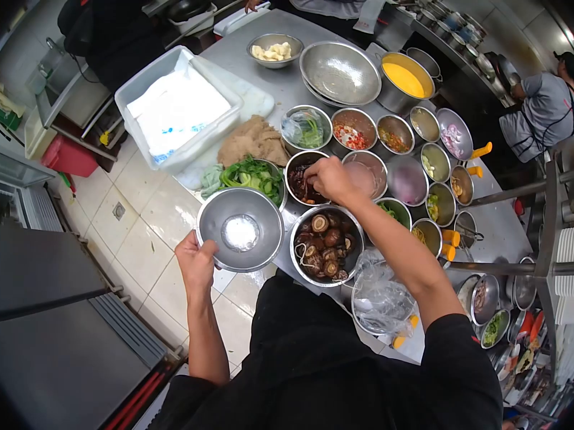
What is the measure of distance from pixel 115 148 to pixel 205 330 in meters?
1.576

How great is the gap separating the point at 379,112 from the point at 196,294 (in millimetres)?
692

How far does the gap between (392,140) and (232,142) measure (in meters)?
0.457

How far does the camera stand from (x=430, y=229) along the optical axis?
522mm

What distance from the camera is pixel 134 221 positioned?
1213mm

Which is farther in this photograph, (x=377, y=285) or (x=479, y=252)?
(x=479, y=252)

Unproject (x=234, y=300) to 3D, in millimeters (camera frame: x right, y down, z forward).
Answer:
(-318, 525, 1246)

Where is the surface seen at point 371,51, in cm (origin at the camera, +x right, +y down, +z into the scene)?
(56.7, -109.0, 109.1)

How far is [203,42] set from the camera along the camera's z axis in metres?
1.112

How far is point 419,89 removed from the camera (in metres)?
0.538

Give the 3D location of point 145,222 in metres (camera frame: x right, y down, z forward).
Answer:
(-0.931, 0.053, 1.237)

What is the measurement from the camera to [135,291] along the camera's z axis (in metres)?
1.164

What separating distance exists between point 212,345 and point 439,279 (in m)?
0.399

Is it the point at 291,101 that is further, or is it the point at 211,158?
the point at 291,101

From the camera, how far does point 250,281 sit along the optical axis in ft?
4.228

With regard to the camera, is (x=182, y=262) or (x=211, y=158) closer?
(x=182, y=262)

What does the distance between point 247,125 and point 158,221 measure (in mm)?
1090

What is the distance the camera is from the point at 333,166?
0.402 m

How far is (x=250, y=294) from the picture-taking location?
1282 mm

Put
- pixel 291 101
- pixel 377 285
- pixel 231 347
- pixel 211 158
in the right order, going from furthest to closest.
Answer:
pixel 231 347
pixel 291 101
pixel 211 158
pixel 377 285

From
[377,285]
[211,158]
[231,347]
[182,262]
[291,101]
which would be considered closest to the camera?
[182,262]

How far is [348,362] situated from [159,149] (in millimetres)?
573

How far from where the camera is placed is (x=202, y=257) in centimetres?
32.3
